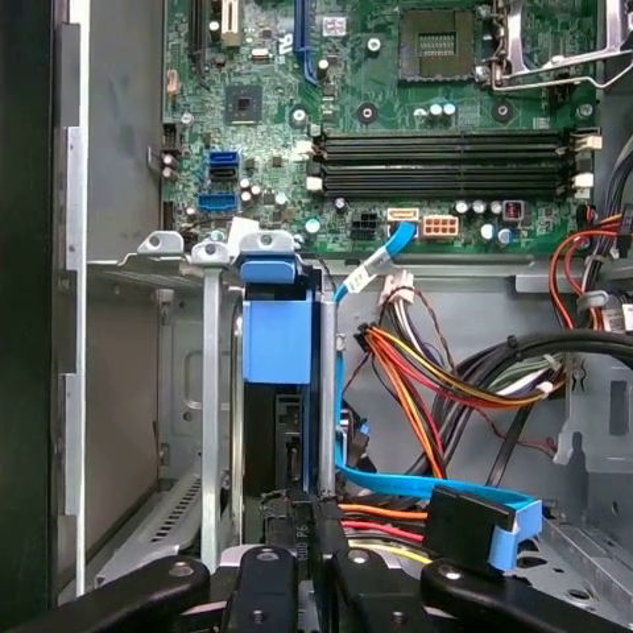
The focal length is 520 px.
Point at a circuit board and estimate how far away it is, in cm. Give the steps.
Location: (247, 99)
Edge pixels: (165, 127), (591, 127)
Apparent span = 591 - 165 = 426 px
True span ≈ 24.4 cm
Depth = focal length · true span / apparent span = 520 · 24.4 / 426 = 29.8 cm
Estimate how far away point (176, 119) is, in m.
0.316
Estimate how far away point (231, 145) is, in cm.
31.4
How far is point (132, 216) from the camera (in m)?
0.276
